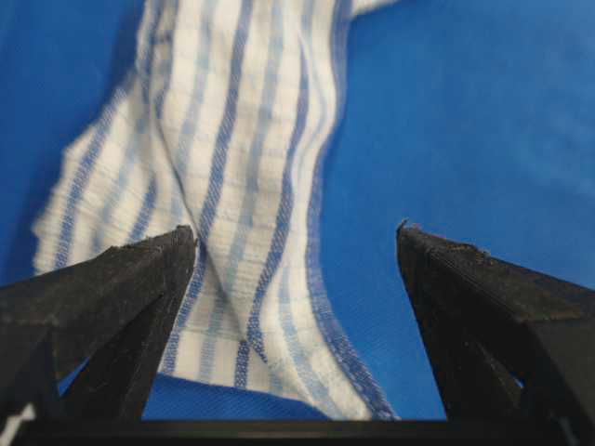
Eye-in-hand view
Q1. How far is the towel located at 232,186 from me, looking through this camera? Answer in inches. Just the number.
A1. 9.1

Q2. need distance the spot at pixel 538,388 to the towel located at 232,186
Answer in inches. Just the number.
A2. 6.3

Q3. Compared with the spot at pixel 258,205, is the spot at pixel 506,15 closer to the camera?
A3. no

Q4. How far are the spot at pixel 126,173 and the spot at pixel 506,15 from each other? Answer in inches. Just the number.
A4. 7.5

Q5. Please tell me the depth of the spot at pixel 408,394 as seen from the camera. Answer in inches. Just the number.
A5. 9.1

Q6. delta depth the spot at pixel 413,167 vs the spot at pixel 538,388? Answer in inches. Just the number.
A6. 6.7

Q7. I'd like the distance from the camera to the spot at pixel 486,81. Answer in inches. Just the number.
A7. 10.7

Q8. Measure how far the spot at pixel 408,394 and the spot at pixel 486,81 are from each other. Answer in inches. Just the number.
A8. 5.7

